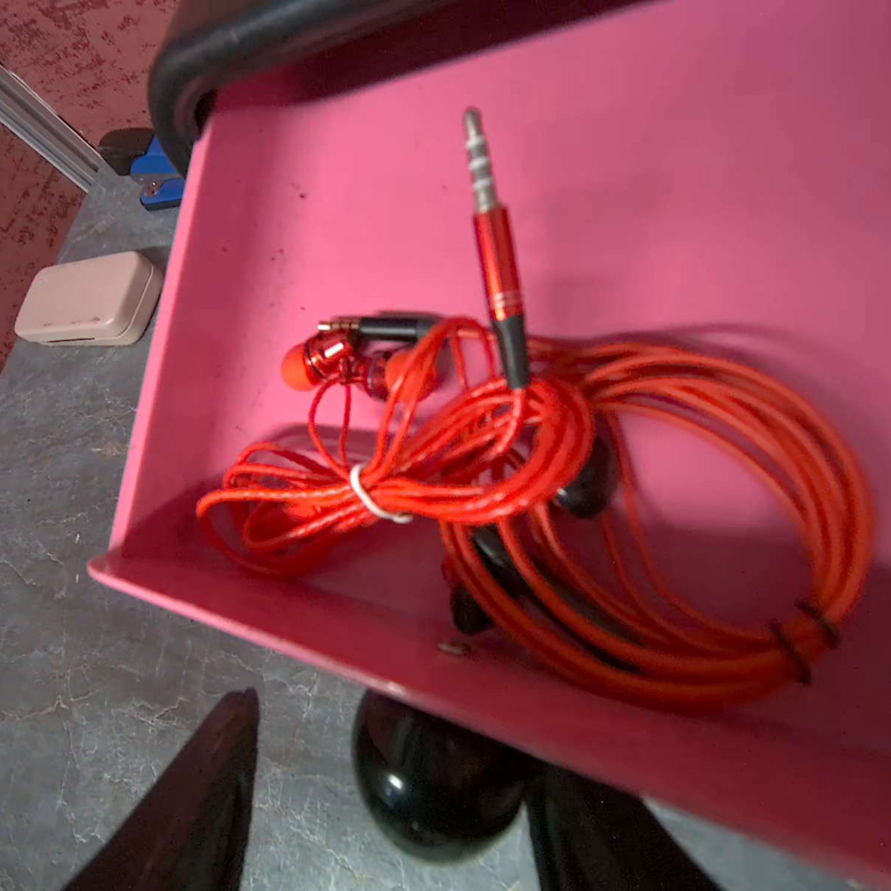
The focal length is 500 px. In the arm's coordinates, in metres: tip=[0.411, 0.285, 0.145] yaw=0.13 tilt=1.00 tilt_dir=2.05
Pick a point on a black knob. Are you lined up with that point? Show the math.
Black knob: pixel (436, 786)
Going straight down, the gripper lands at: (382, 720)
Error right in the picture ~ 0.016 m
Error up in the picture ~ -0.007 m
Picture right, in the arm's axes = (cos(yaw), sin(yaw)) = (cos(0.13), sin(0.13)) = (0.992, 0.130)
Picture up, in the arm's axes = (-sin(yaw), cos(yaw)) = (-0.130, 0.992)
Move = error right * picture right + error up * picture up = 0.016 * (0.992, 0.130) + (-0.007) * (-0.130, 0.992) = (0.017, -0.005) m
New position = tip + move = (0.411, 0.285) + (0.017, -0.005) = (0.428, 0.280) m
Length of the move = sqrt(0.017**2 + (-0.005)**2) = 0.018 m
Lined up (within 0.02 m)? 0.018 < 0.02, so yes
